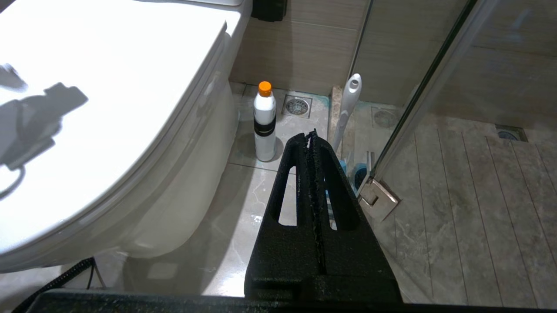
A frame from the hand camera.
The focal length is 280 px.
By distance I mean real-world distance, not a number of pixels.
**Question:** need distance point (200, 77) to point (59, 58)
Use a full sentence.
**Answer:** In the real scene, point (200, 77) and point (59, 58) are separated by 22.0 centimetres, point to point.

**Question:** the depth at point (200, 77)? Tell me briefly.
**Answer:** The picture puts point (200, 77) at a depth of 47.4 centimetres.

**Question:** Which of point (92, 75) and point (199, 126) is the camera farther from? Use a full sentence.
**Answer:** As for point (92, 75) and point (199, 126), the farther away is point (199, 126).

**Question:** Tell me the distance from the viewpoint to point (59, 58). Tell me briefly.
**Answer:** The camera sees point (59, 58) at a depth of 44.4 centimetres.

